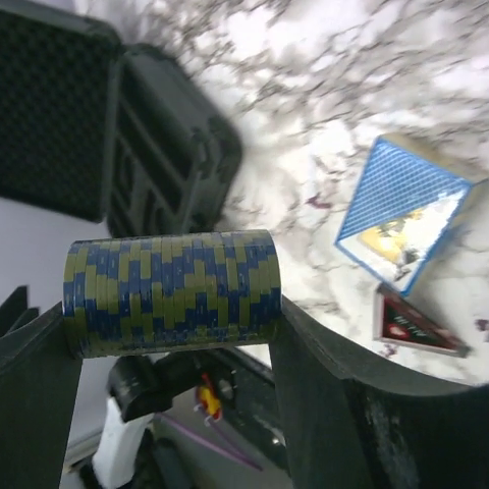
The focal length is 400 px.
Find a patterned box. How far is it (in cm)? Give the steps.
Location: (416, 193)
Endpoints: (374, 274), (435, 151)
Apparent size = sqrt((435 - 374)^2 + (274 - 151)^2) = 137 px
Real size: about 9.0 cm
Depth = focal length * real size / apparent size = 400 * 9.0 / 137 = 26.3 cm
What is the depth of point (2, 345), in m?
0.092
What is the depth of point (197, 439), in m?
0.735
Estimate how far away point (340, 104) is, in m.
0.294
